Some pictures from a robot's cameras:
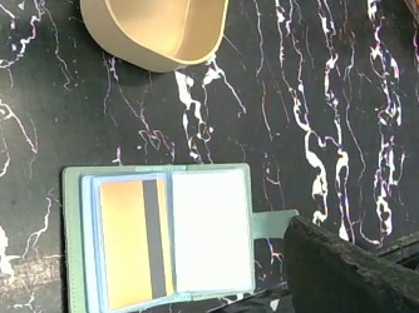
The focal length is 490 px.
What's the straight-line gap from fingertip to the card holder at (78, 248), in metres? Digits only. 0.189
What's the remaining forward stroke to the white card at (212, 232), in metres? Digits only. 0.123
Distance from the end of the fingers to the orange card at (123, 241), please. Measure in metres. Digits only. 0.196
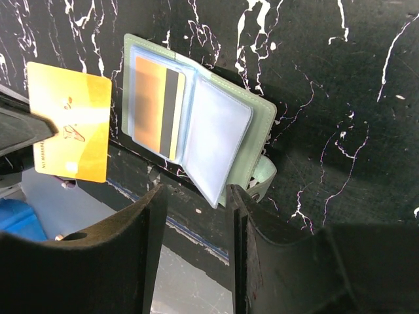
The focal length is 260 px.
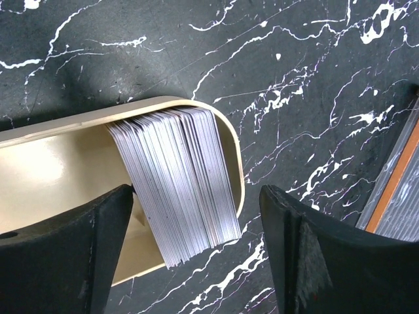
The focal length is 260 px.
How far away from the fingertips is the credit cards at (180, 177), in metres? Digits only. 0.019
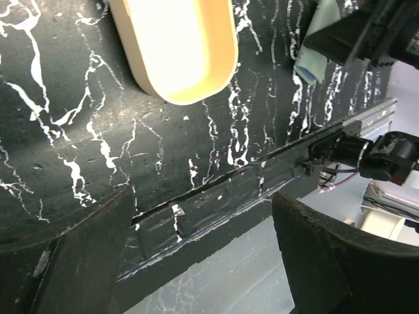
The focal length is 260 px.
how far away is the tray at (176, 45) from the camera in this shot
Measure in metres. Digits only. 0.258
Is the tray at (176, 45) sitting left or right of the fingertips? left
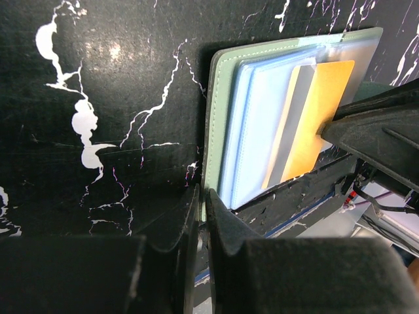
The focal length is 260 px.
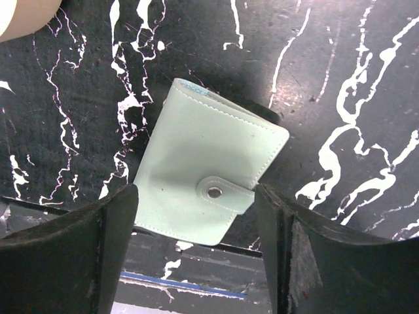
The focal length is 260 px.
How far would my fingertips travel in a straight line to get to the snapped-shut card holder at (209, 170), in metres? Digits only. 0.017
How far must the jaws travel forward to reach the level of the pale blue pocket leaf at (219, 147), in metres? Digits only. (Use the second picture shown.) 0.057
